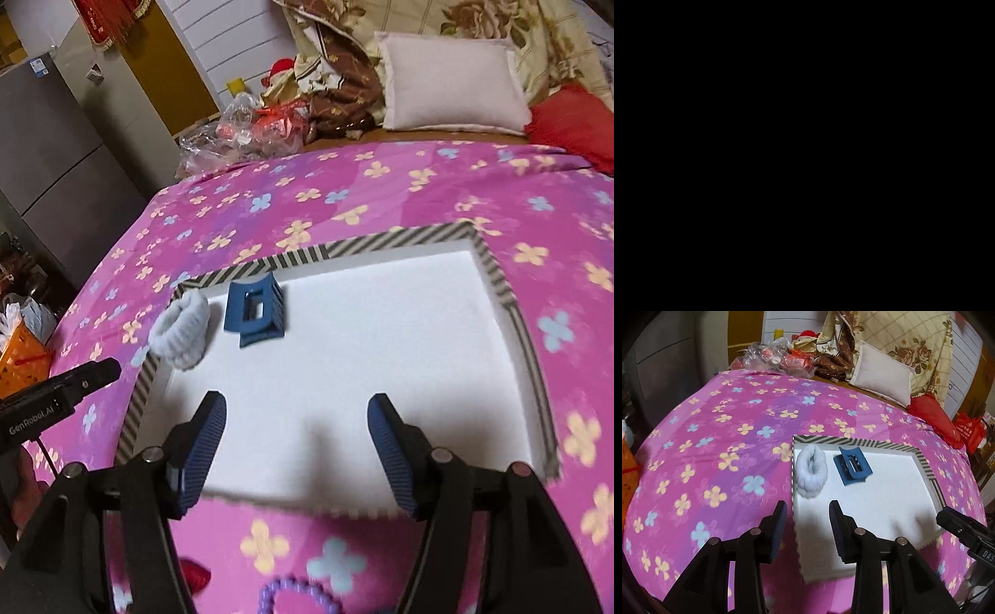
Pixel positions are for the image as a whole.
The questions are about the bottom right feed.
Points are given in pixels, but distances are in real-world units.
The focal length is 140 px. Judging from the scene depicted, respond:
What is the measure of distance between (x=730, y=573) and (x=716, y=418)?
35.4 centimetres

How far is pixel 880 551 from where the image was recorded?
0.062 meters

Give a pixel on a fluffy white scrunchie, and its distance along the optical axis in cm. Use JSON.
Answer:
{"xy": [812, 472], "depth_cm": 19.2}

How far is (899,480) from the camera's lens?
0.874ft

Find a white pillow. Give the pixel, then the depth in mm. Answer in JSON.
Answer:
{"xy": [881, 372], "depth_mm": 623}

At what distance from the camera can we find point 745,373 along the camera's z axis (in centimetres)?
50.6

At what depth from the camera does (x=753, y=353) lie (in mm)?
485

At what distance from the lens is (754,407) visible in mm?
354

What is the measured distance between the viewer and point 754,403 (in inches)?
14.33

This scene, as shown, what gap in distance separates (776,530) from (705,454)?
0.257 meters

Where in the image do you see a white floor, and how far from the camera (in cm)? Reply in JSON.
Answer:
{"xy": [889, 506], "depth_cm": 22.7}

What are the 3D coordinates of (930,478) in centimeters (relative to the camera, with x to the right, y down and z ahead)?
(29.9, 2.6, 26.1)

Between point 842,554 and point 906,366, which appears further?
point 906,366

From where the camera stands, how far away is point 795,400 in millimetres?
404

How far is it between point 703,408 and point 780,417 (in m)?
0.272

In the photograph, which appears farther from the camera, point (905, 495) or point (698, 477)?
point (905, 495)

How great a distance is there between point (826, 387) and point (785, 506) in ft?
1.799

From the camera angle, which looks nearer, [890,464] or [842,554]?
[842,554]

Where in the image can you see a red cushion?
(933,417)

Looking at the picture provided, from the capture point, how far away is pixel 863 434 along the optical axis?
33.0cm

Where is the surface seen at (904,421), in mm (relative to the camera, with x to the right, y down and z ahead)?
(360, -174, 432)
